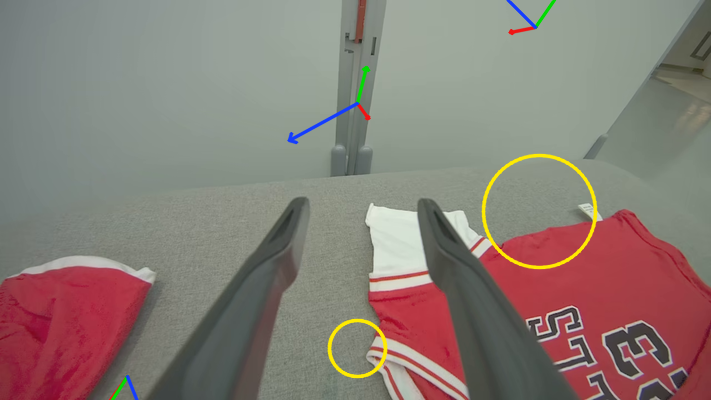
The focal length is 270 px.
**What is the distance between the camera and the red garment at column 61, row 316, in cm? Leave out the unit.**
19.7

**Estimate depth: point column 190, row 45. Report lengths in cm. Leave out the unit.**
48.3

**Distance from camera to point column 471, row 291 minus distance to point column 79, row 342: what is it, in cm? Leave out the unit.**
-12.3

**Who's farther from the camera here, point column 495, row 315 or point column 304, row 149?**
point column 304, row 149

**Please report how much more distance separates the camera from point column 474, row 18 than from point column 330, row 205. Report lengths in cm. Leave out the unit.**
20.8

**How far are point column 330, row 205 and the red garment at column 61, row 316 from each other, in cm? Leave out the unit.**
26.9

